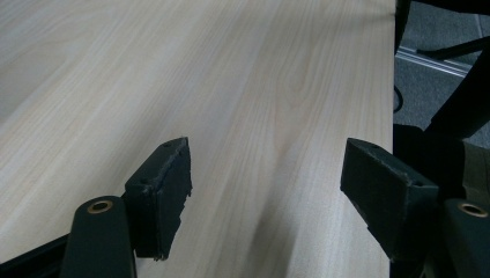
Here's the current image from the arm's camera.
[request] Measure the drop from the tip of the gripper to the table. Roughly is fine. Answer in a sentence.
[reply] The tips are 36 millimeters up.
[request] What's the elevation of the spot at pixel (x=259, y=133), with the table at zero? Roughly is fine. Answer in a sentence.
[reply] Its height is 0 millimeters.
